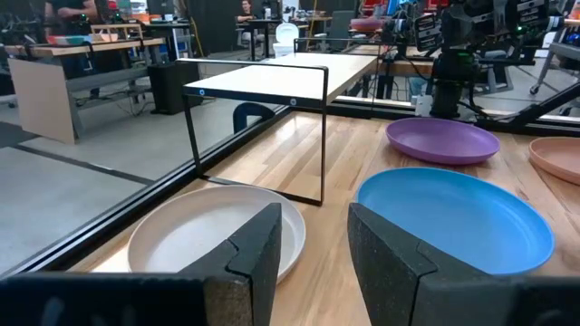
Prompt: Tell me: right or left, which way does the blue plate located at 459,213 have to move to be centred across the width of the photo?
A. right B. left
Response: B

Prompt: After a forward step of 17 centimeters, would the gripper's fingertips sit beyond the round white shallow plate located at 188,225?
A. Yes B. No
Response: B

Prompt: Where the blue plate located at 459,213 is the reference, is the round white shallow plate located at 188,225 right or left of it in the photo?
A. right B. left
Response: B

